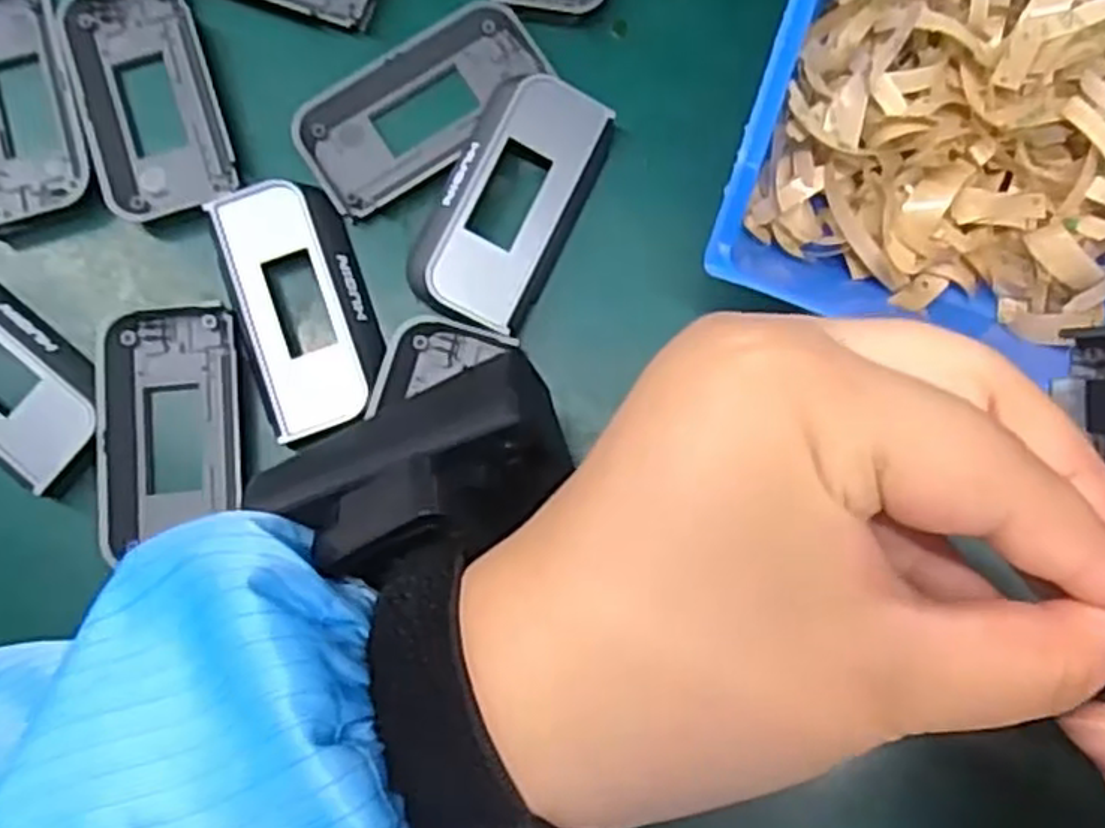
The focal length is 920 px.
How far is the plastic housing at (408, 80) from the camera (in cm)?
27.2
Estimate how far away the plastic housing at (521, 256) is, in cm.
26.6
